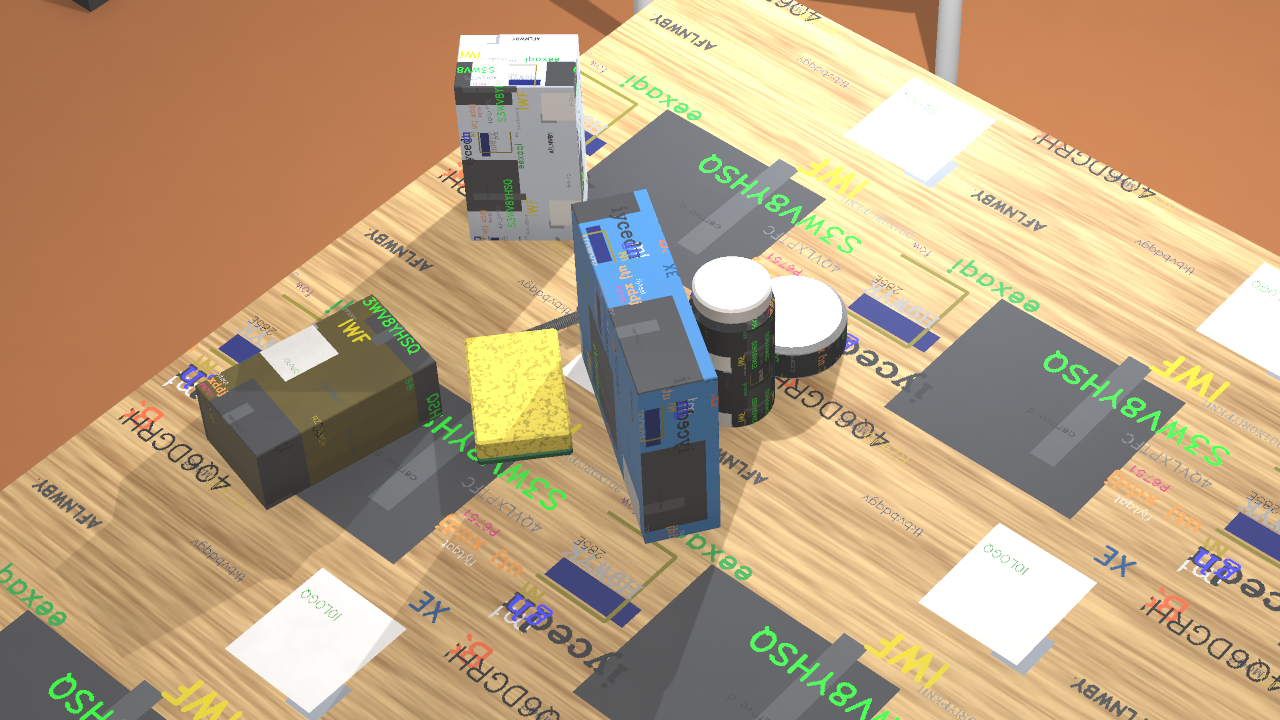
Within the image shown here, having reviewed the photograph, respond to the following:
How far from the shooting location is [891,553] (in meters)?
2.02

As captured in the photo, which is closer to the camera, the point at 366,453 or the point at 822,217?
the point at 366,453

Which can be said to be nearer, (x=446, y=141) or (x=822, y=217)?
(x=822, y=217)

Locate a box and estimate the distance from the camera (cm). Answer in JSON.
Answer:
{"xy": [521, 135], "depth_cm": 217.1}

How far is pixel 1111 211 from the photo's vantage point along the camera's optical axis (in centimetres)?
225.6

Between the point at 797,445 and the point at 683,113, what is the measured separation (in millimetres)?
385

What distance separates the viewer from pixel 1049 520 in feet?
6.68

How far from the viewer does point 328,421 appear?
205.0cm

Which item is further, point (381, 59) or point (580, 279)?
point (381, 59)

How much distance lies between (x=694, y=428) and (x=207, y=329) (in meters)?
1.36

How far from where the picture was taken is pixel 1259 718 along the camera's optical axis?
191.1cm

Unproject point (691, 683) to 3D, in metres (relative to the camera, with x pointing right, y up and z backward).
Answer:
(0.036, -0.227, -1.948)

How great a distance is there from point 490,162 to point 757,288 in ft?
0.92

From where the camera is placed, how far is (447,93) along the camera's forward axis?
347.3 centimetres

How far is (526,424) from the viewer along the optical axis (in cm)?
208.4

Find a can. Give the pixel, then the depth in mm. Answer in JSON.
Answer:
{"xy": [807, 326], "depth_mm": 2131}

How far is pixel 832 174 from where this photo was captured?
2297mm

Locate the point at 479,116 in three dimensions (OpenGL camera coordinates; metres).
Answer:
(-0.124, 0.189, -2.158)

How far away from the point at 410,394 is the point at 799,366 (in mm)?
297
